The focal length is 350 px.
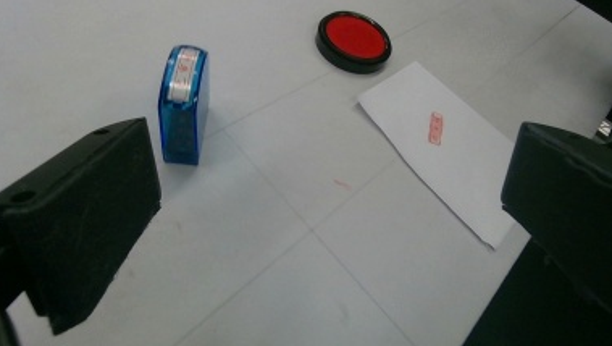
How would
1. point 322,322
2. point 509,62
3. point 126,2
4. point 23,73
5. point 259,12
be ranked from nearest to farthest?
point 322,322 < point 23,73 < point 126,2 < point 259,12 < point 509,62

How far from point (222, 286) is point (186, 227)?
39mm

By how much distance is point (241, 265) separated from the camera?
0.195m

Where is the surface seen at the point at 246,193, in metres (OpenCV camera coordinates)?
(-0.037, 0.012, 0.218)

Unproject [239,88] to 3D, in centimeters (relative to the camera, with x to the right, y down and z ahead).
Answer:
(-4.9, -6.3, 26.0)

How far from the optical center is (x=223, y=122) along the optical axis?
0.792ft

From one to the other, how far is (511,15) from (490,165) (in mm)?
259

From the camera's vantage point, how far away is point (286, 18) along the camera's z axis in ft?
1.036

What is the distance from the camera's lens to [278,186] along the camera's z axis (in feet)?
0.742

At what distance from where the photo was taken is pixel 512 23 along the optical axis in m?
0.417

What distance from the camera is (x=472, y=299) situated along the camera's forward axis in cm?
22.0

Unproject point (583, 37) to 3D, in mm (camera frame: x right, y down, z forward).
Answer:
(360, -175, 446)

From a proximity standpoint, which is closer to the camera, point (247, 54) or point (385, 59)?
point (247, 54)

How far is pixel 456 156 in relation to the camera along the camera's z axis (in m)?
0.279

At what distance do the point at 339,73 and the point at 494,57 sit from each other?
19.3 centimetres

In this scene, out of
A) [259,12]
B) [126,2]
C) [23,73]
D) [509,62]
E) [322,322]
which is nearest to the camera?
[322,322]

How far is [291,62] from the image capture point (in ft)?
0.945

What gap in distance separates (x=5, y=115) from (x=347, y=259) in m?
0.219

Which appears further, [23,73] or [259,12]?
[259,12]

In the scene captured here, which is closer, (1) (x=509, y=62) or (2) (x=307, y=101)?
(2) (x=307, y=101)

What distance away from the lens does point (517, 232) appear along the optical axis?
257mm

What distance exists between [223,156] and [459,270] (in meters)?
0.170

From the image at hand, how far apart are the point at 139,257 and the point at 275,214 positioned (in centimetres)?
7.8
